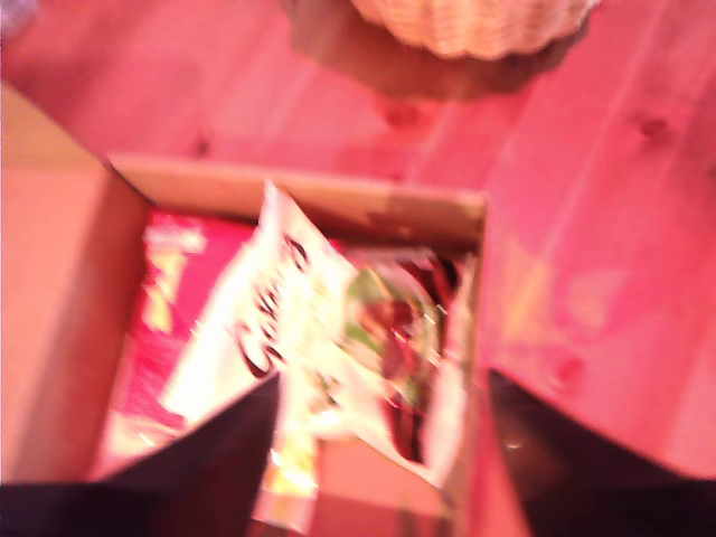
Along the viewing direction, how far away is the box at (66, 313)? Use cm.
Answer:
24.4 cm or so.
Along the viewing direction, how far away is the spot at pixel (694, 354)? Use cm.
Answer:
26.4 cm or so.
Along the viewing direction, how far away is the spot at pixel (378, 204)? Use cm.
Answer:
25.0 cm or so.
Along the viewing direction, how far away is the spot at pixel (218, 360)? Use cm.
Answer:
23.5 cm or so.
